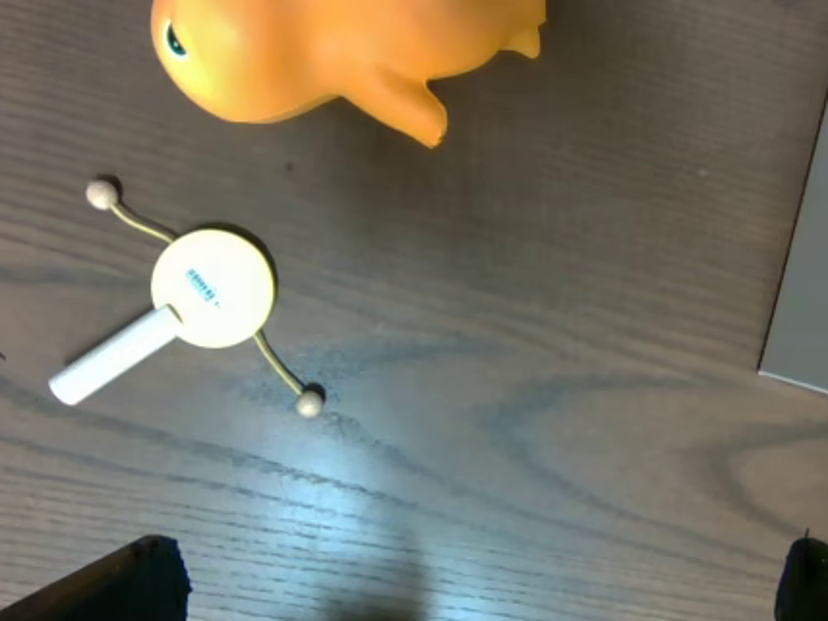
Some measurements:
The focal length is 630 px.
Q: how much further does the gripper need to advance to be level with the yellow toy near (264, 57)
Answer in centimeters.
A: roughly 16.1 centimeters
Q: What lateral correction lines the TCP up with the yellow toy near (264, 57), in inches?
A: 2.7 inches to the left
